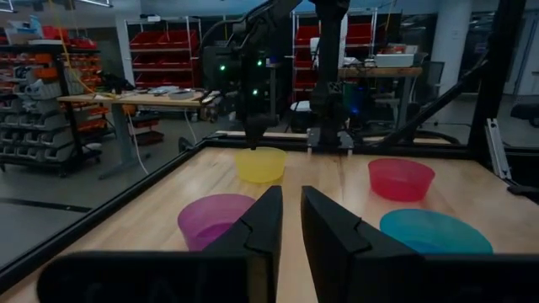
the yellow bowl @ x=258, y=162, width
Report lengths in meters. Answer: about 0.106 meters
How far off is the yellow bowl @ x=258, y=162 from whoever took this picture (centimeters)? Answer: about 59.3 centimeters
